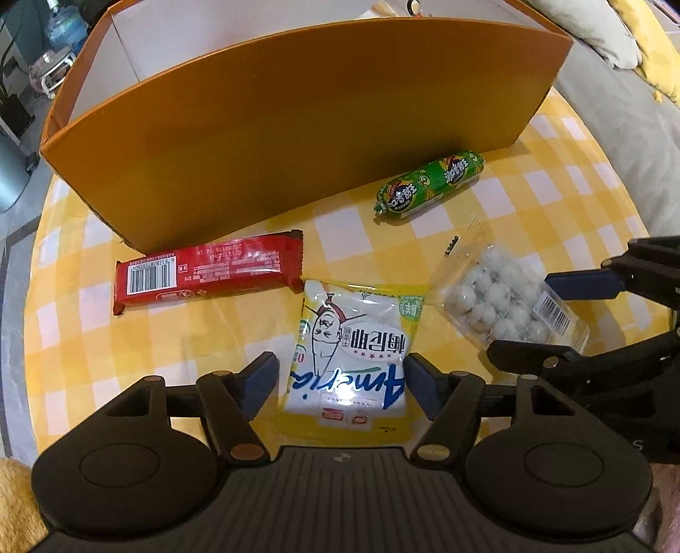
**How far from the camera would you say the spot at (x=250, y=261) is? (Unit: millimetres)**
163 mm

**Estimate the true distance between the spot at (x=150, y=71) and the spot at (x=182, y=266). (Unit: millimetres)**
225 mm

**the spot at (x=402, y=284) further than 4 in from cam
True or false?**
True

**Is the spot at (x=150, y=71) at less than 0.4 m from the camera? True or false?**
True

